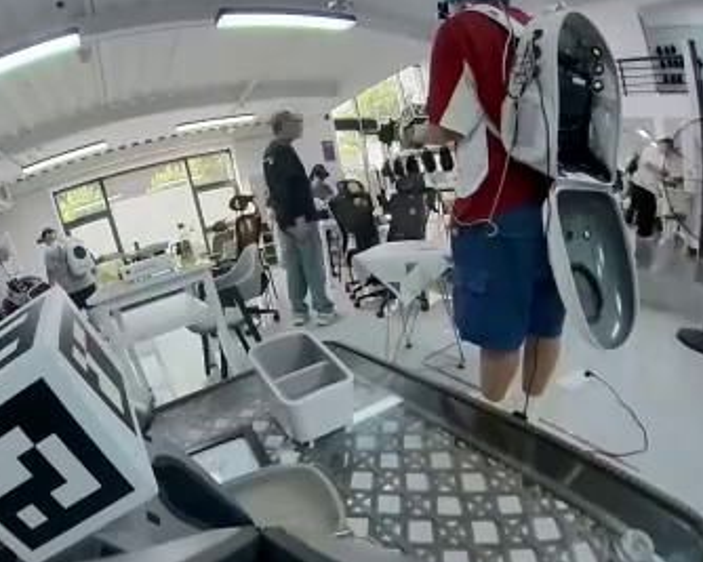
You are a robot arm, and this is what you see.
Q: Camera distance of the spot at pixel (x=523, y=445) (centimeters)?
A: 31.0
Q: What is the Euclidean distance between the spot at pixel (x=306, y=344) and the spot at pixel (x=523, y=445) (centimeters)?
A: 29.5
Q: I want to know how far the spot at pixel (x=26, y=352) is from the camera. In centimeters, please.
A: 5.9
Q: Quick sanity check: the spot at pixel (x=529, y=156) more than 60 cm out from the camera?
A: yes
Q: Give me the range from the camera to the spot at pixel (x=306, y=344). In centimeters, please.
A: 43.1
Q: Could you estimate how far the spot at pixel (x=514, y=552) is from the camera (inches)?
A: 7.7
